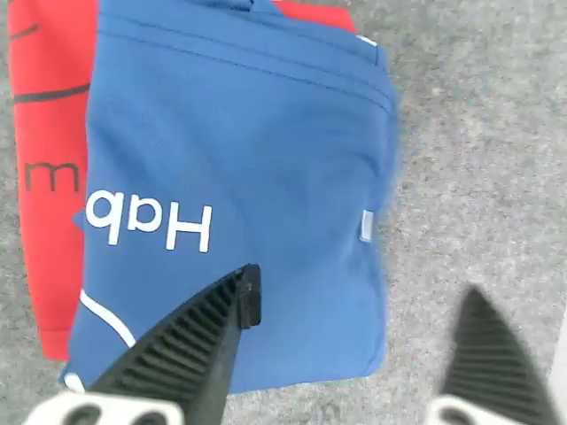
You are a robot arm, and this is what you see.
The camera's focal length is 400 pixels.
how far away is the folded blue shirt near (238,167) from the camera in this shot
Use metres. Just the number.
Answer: 0.177
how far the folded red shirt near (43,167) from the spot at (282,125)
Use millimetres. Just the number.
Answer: 102
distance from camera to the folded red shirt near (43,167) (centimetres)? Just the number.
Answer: 16.6
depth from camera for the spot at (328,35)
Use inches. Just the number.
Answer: 7.2
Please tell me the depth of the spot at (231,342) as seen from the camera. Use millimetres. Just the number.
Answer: 107
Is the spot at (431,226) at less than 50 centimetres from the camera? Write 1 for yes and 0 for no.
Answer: 1
